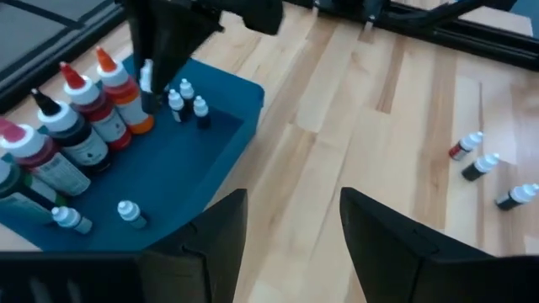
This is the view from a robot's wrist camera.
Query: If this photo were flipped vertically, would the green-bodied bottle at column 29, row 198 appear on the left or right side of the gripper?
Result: left
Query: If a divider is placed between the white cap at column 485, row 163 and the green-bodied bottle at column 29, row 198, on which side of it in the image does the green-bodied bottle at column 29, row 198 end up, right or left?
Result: left
